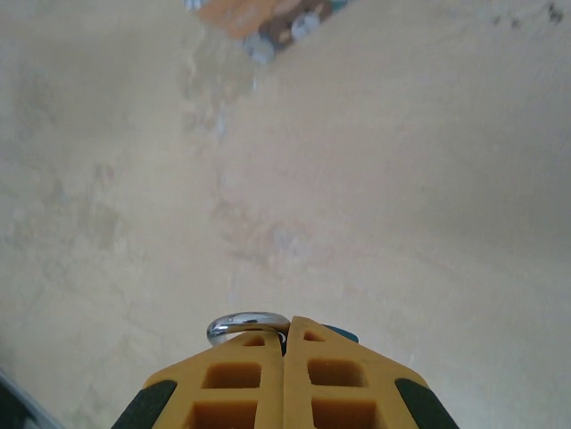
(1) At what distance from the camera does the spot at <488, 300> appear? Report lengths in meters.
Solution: 0.177
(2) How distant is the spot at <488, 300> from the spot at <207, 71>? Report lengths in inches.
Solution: 10.3
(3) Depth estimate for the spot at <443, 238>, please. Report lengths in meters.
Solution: 0.191
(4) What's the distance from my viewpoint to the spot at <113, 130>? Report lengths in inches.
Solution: 13.8
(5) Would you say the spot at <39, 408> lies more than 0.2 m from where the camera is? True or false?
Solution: True.
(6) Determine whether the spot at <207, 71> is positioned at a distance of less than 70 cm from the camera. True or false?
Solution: True.
